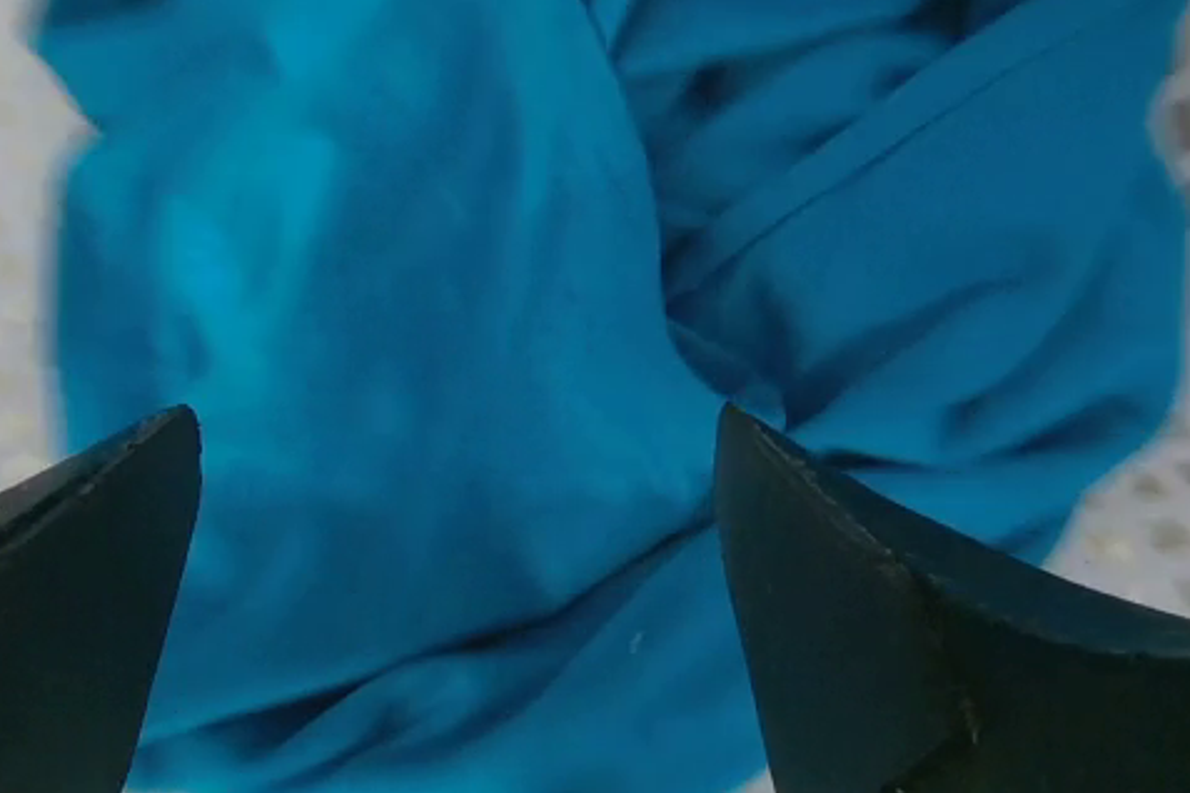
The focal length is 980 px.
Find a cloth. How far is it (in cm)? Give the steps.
Pixel: (457, 225)
Edges: (56, 315), (1183, 261)
Span in pixels = √((1183 − 56)² + (315 − 261)²) = 1128 px
Physical span ≈ 22.3 cm
Depth = focal length × physical span ÷ span in pixels = 980 × 22.3 ÷ 1128 = 19.4 cm
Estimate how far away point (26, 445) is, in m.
0.304
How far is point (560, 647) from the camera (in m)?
0.186
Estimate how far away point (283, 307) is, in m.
0.193
